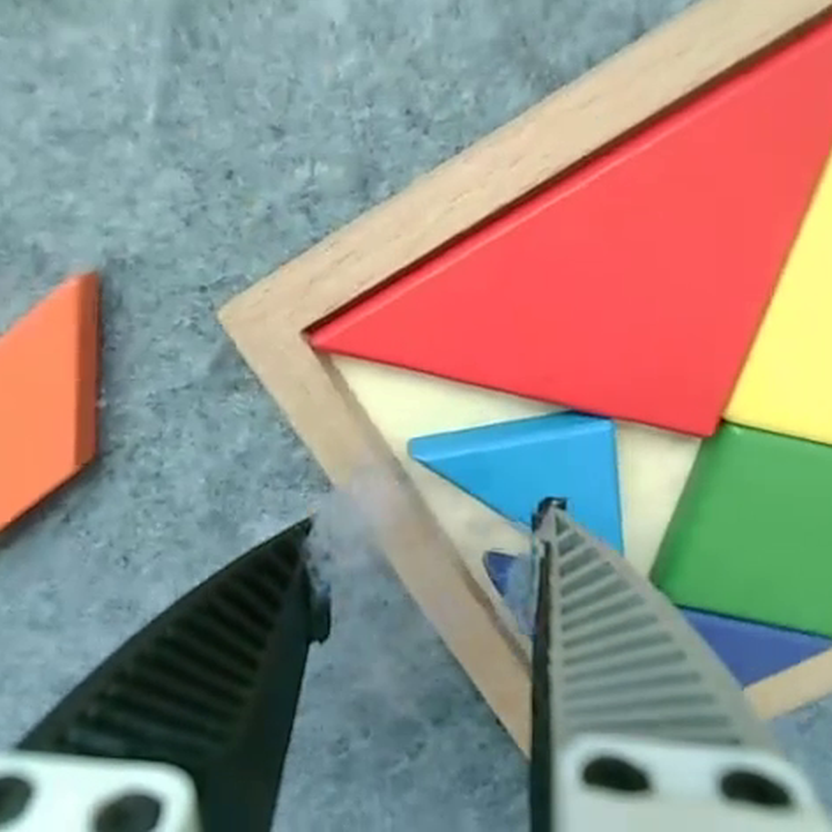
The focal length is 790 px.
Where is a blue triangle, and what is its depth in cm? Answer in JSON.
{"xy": [540, 473], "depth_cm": 13.4}
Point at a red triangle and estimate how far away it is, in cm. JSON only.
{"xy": [607, 267], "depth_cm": 12.1}
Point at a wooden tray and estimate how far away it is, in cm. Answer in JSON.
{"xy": [395, 252], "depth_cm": 12.2}
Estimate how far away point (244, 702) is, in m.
0.091
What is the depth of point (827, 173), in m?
0.115
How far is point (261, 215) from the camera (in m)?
0.130
